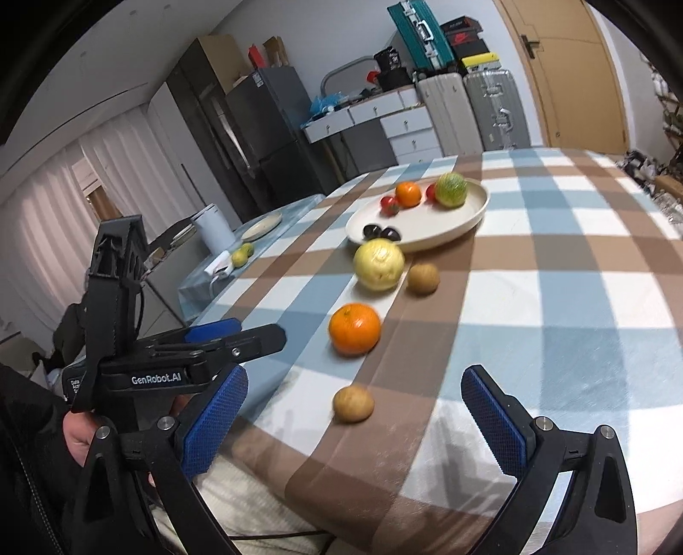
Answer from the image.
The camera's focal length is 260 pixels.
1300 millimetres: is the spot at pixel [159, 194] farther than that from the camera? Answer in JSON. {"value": true}
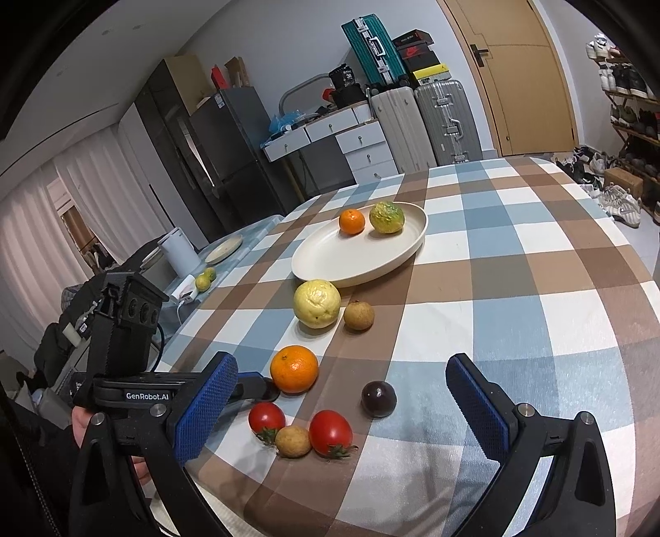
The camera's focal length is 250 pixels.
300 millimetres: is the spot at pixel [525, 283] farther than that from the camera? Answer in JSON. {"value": false}
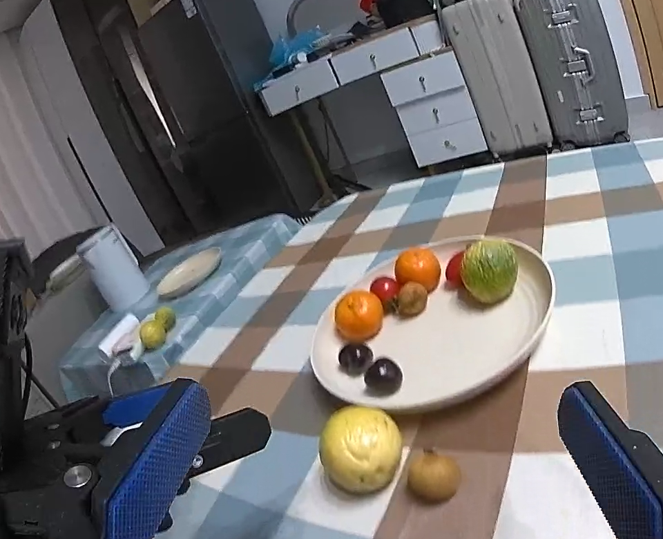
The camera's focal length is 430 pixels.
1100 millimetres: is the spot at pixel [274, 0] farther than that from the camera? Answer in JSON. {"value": true}
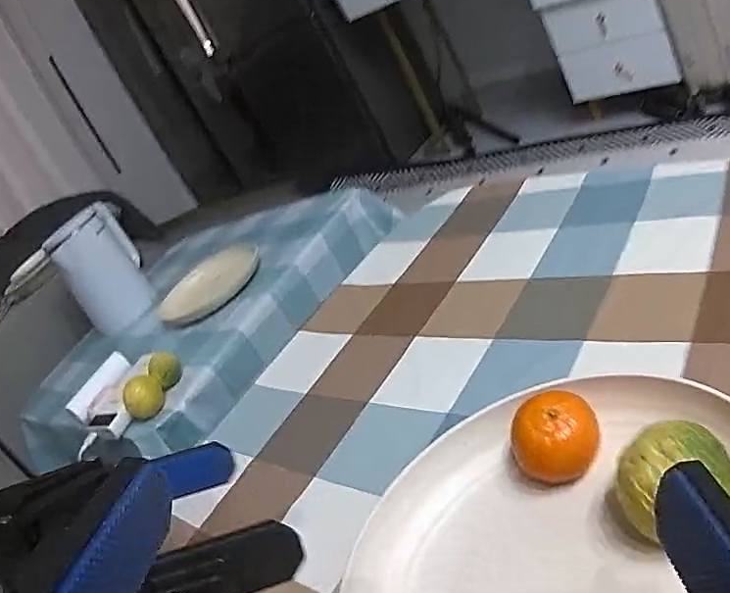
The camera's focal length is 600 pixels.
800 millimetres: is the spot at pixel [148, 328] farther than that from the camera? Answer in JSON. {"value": true}
